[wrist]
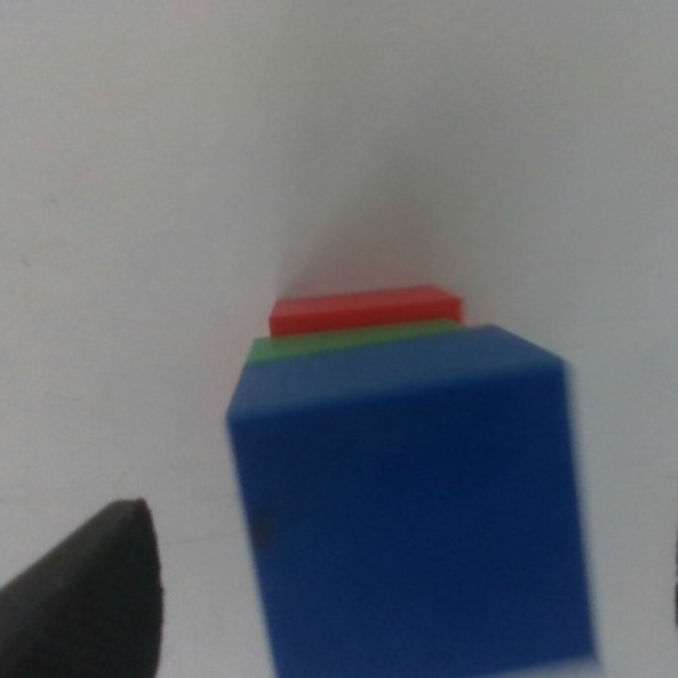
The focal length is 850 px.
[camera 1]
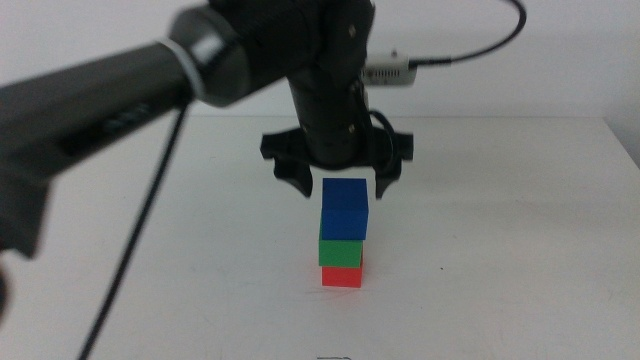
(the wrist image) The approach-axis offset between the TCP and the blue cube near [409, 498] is 0.040 m.
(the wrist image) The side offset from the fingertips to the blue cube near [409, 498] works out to 0.003 m left.
